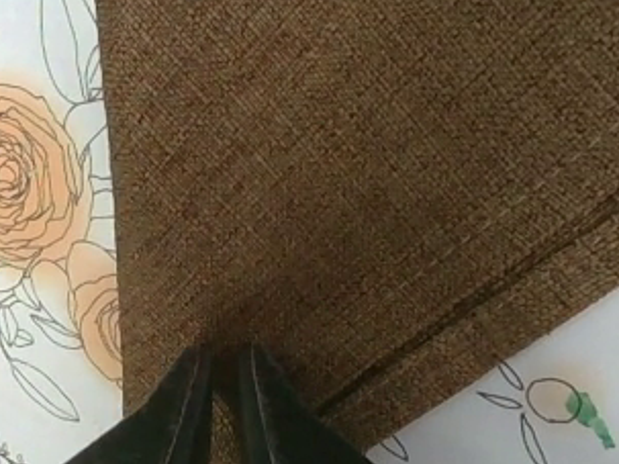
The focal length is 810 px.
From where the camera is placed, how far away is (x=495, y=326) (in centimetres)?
13.0

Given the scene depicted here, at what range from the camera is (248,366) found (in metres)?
0.135

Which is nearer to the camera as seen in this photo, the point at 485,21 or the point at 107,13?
the point at 485,21

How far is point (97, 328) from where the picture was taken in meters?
0.164

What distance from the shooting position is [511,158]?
0.122 metres

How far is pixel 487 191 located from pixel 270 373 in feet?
0.143

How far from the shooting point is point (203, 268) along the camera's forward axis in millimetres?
145

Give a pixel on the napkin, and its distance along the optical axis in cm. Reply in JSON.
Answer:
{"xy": [456, 29], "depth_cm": 11.9}

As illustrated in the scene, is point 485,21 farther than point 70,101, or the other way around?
point 70,101

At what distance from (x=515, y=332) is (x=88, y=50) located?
0.090 metres

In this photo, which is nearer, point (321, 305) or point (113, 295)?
point (321, 305)

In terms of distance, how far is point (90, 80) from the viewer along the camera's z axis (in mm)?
149

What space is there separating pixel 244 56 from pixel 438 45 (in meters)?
0.031

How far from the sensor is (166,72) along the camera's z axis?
13.6 cm

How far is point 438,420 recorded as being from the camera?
14.2 cm

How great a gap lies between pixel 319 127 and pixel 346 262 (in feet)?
0.075

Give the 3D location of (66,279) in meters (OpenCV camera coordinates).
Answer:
(-0.051, 0.010, 0.164)

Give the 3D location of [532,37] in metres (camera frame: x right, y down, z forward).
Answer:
(0.031, -0.027, 0.116)
